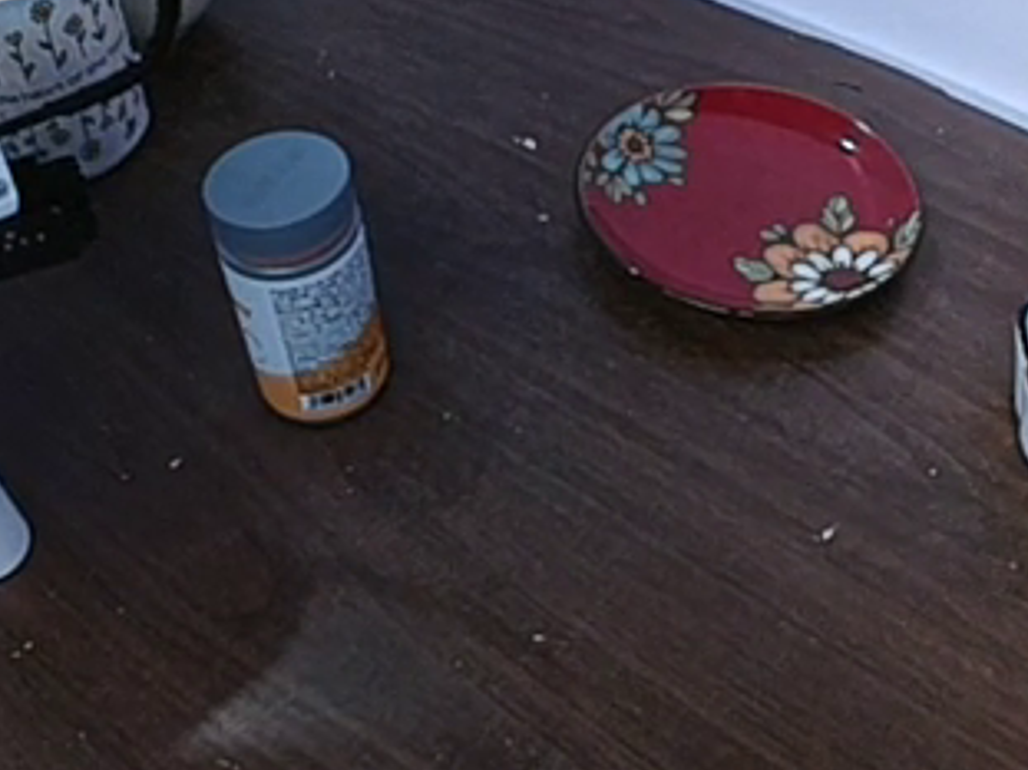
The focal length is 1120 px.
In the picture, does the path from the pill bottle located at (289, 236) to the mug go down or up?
up
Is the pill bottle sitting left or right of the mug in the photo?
right
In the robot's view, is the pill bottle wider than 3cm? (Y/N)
Y
